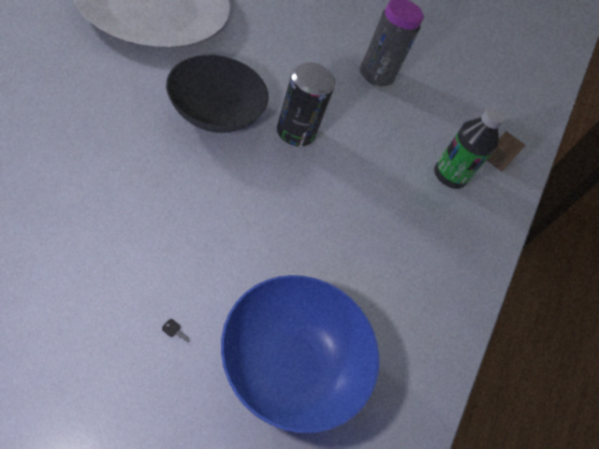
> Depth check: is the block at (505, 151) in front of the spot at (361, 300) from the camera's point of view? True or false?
False
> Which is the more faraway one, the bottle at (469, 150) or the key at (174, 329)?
bottle
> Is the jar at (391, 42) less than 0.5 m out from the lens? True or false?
False
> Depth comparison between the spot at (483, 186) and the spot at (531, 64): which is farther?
spot at (531, 64)
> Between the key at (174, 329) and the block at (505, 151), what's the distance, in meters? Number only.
0.626
